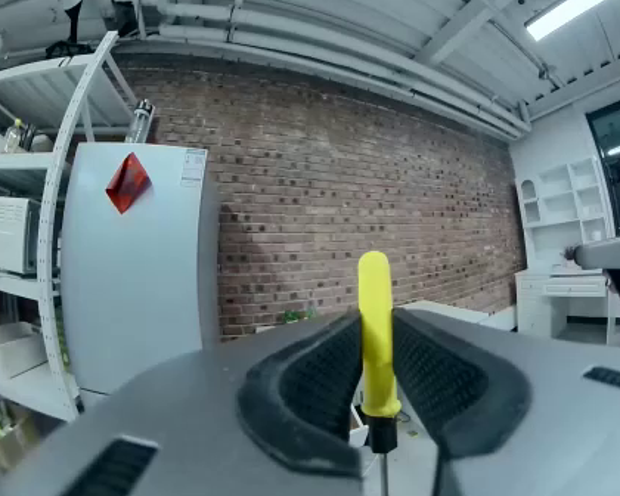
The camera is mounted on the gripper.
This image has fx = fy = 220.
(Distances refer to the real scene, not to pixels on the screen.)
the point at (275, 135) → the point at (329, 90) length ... 0.610 m
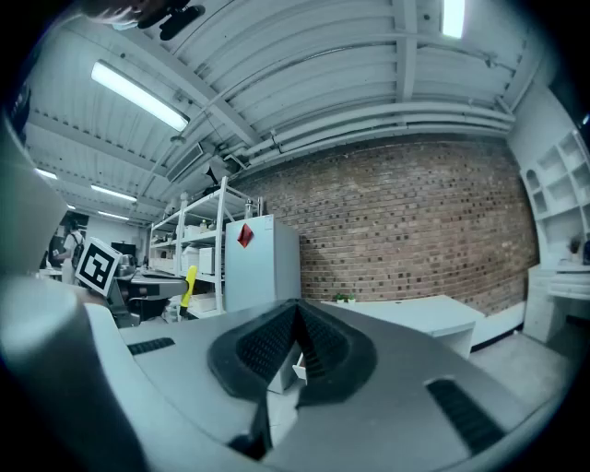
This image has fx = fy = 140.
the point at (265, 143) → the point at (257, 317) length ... 1.799 m
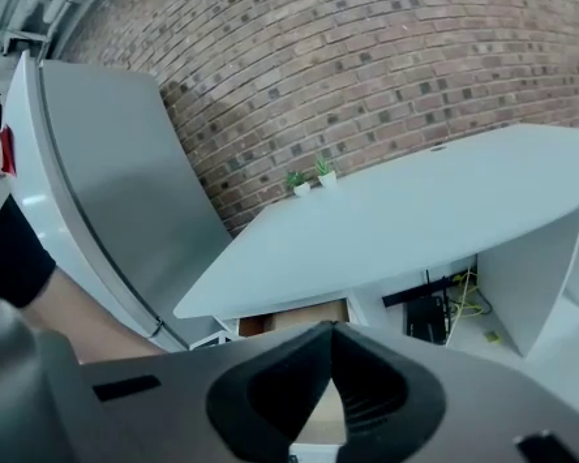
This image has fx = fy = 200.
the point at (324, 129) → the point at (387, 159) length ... 0.274 m
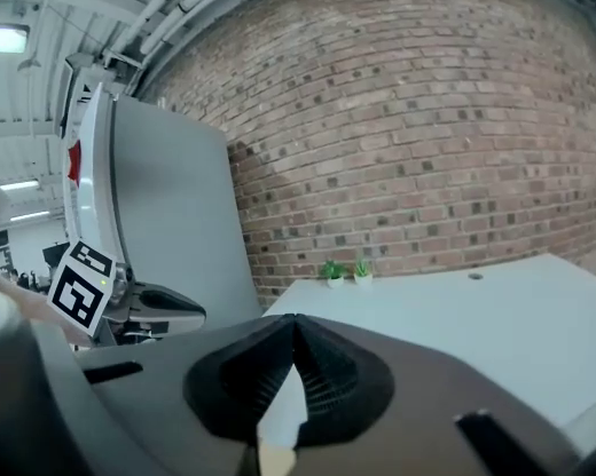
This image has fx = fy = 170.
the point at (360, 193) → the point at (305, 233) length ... 0.276 m
